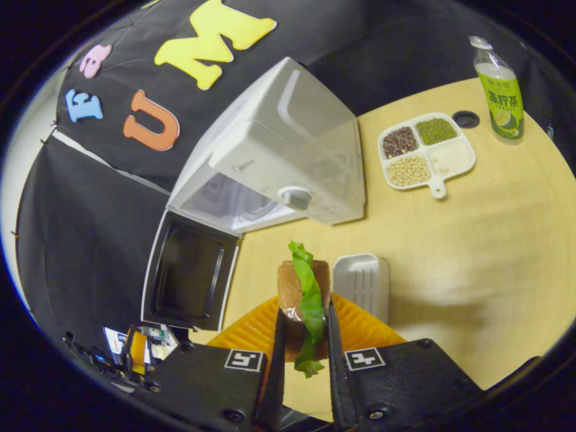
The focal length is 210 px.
**depth of the surface at (392, 304)
A rough figure will do.**
about 9 inches

**camera to the surface at (271, 231) distance pls
A rough figure will do.**
about 20 inches

**How much further away from here is the surface at (255, 299) than the surface at (408, 198)? A rough figure will do.**
about 6 inches

